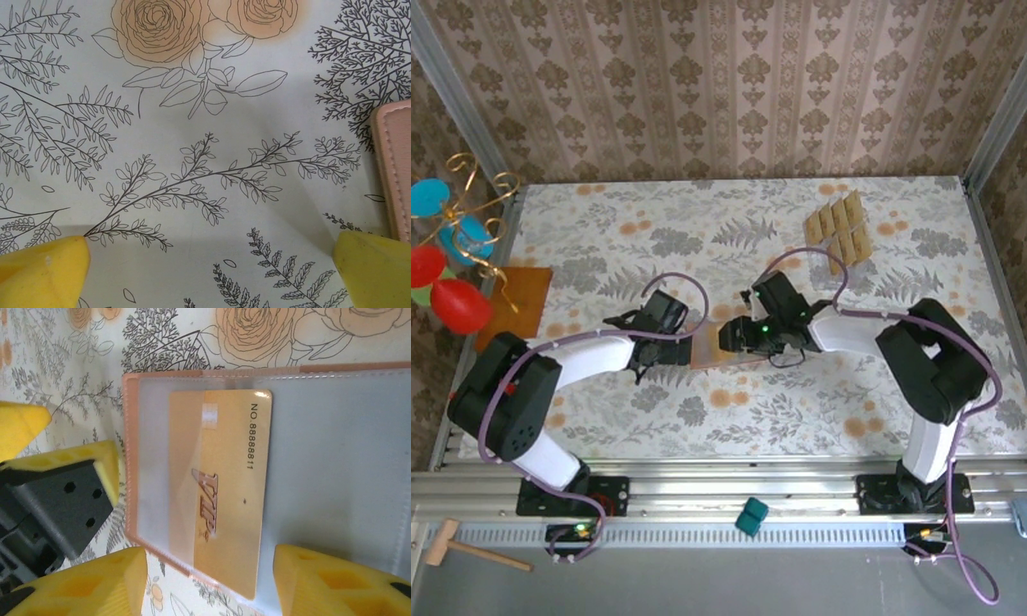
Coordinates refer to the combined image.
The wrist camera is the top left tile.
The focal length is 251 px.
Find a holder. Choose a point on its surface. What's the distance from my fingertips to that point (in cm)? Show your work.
Where the fingertips would meet: at (212, 245), depth ≈ 9.4 cm
Holder: at (394, 166), depth ≈ 8.5 cm
Ahead = object depth − fingertip depth = 8.5 − 9.4 = -0.9 cm
Right of the fingertips ≈ 6.2 cm
Down from the fingertips ≈ -3.0 cm
Straight-line distance = √(ahead² + right² + down²) = √((-0.9)² + 6.2² + (-3.0)²) = 6.9 cm
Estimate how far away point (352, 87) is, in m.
0.093
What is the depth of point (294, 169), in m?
0.095
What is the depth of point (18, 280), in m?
0.063
